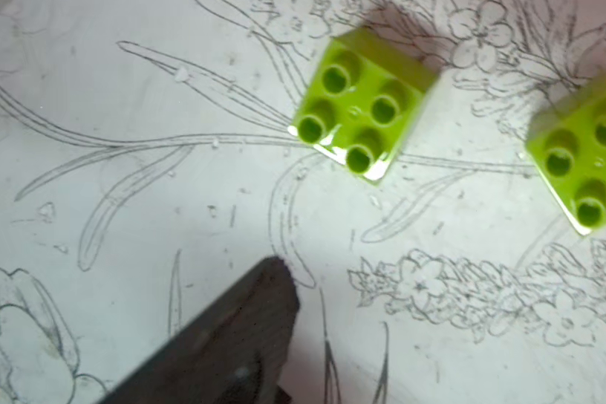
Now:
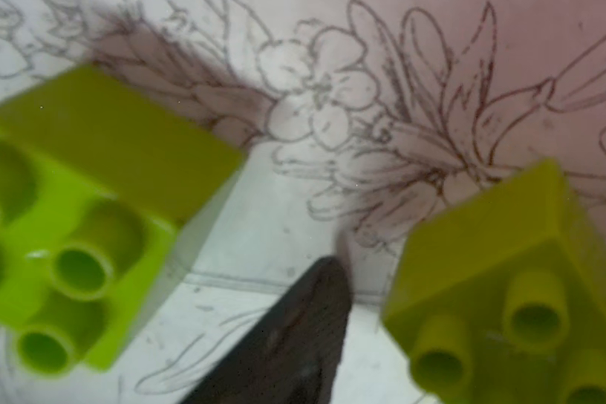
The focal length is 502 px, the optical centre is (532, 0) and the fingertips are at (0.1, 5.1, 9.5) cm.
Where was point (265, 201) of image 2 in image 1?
[447, 106]
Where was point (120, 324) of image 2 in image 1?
[388, 151]
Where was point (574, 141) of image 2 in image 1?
out of view
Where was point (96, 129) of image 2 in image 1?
[377, 51]
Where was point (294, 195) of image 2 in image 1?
[464, 101]
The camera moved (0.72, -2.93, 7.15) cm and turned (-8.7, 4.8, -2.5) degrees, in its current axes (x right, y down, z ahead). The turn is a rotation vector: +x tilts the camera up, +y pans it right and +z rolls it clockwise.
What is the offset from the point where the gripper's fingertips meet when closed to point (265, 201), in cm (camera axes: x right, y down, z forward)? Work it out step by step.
Same point in image 1: (447, 106)
Lens distortion: small
Corrected for the turn = (447, 106) rotated by (8.7, -4.8, 2.5) degrees = (402, 25)
Disparity in y = 25 - 201 = -176 px
Pixels from centre = 25 - 0 = 25 px
Depth = (focal length * move down - pixels from centre * move ahead) / disparity = (502 * (-2.93) - 25 * 7.15) / (-176) = (-1470.86 - 178.75) / (-176) = -1649.61 / (-176) = 9.4 cm
Right of the camera ≈ -5.0 cm
Down from the camera ≈ 3.5 cm
Offset = (right, down, depth) - fingertips = (-5.0, 3.5, 9.4) - (0.1, 5.1, 9.5) = (-5.1, -1.6, -0.1) cm
Is that point where the fingertips would close? no
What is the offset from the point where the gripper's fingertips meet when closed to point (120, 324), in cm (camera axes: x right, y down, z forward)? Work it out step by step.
Same point in image 1: (388, 151)
Lens distortion: small
Corrected for the turn = (388, 151) rotated by (8.7, -4.8, 2.5) degrees = (342, 67)
Disparity in y = 67 - 324 = -257 px
Pixels from centre = 67 - 0 = 67 px
Depth = (focal length * move down - pixels from centre * move ahead) / disparity = (502 * (-2.93) - 67 * 7.15) / (-257) = (-1470.86 - 479.05) / (-257) = -1949.91 / (-257) = 7.6 cm
Right of the camera ≈ -6.2 cm
Down from the camera ≈ 4.6 cm
Offset = (right, down, depth) - fingertips = (-6.2, 4.6, 7.6) - (0.1, 5.1, 9.5) = (-6.3, -0.5, -1.9) cm
Is that point where the fingertips would close? no
